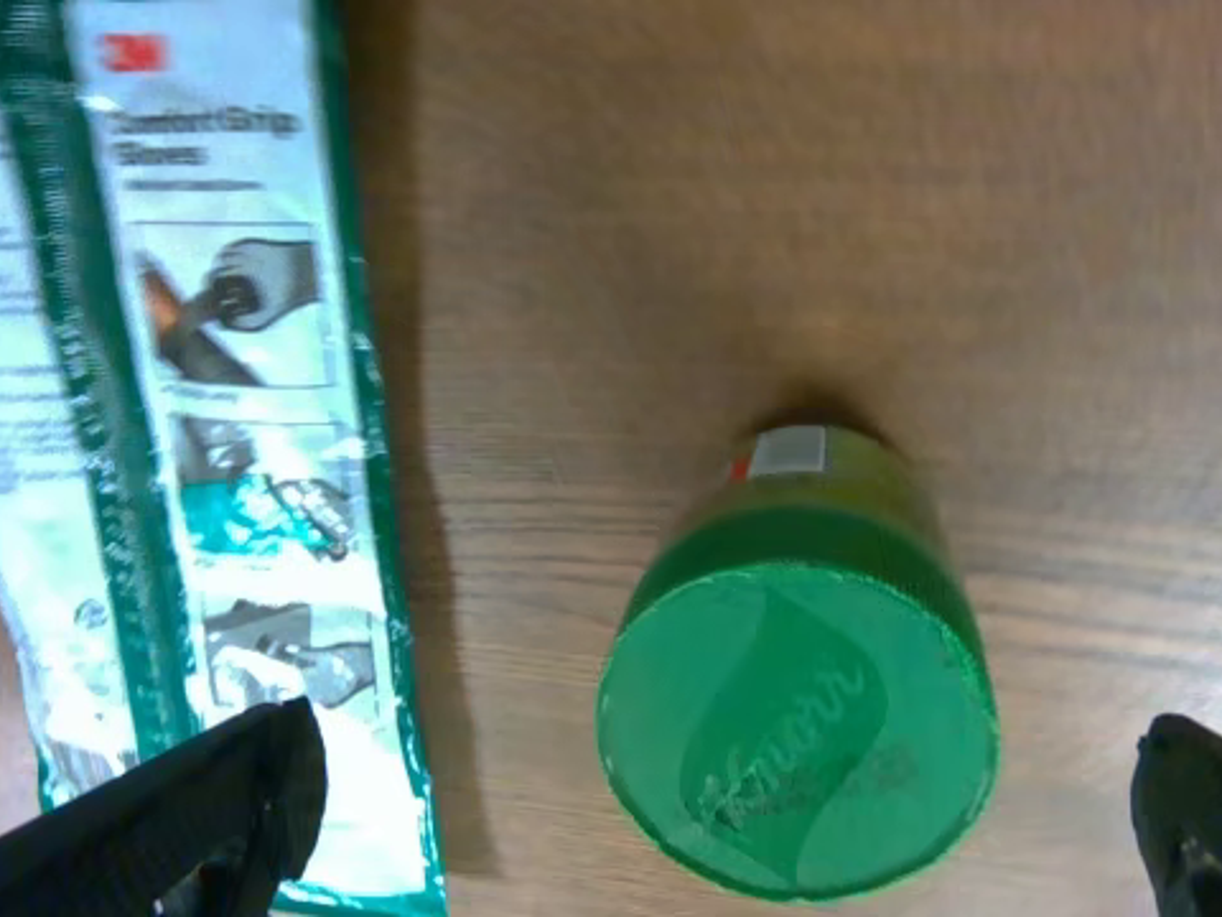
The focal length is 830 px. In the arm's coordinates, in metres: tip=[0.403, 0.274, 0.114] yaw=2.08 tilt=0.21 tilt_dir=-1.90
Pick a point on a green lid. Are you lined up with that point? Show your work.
Green lid: pixel (798, 722)
Where the gripper would land: (741, 618)
Error right in the picture ≈ 0.010 m
Error up in the picture ≈ -0.017 m
Picture right, in the arm's axes = (cos(yaw), sin(yaw)) = (cos(2.08), sin(2.08)) = (-0.487, 0.873)
Picture up, in the arm's axes = (-sin(yaw), cos(yaw)) = (-0.873, -0.487)
Move = error right * picture right + error up * picture up = 0.010 * (-0.487, 0.873) + (-0.017) * (-0.873, -0.487) = (0.010, 0.017) m
New position = tip + move = (0.403, 0.274) + (0.010, 0.017) = (0.413, 0.291) m
Length of the move = sqrt(0.010^2 + 0.017^2) = 0.01972 m
Lined up (within 0.02 m)? 0.01972 < 0.02, so yes
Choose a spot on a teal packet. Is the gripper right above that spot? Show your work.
Teal packet: pixel (136, 301)
Where the gripper would land: (741, 618)
Error right in the picture ≈ -0.161 m
Error up in the picture ≈ 0.040 m
Picture right, in the arm's axes = (cos(yaw), sin(yaw)) = (cos(2.08), sin(2.08)) = (-0.487, 0.873)
Picture up, in the arm's axes = (-sin(yaw), cos(yaw)) = (-0.873, -0.487)
Move = error right * picture right + error up * picture up = -0.161 * (-0.487, 0.873) + 0.040 * (-0.873, -0.487) = (0.043, -0.160) m
New position = tip + move = (0.403, 0.274) + (0.043, -0.160) = (0.446, 0.114) m
Length of the move = sqrt(0.043^2 + (-0.160)^2) = 0.166 m
Lined up (within 0.02 m)? 0.166 >= 0.02, so no
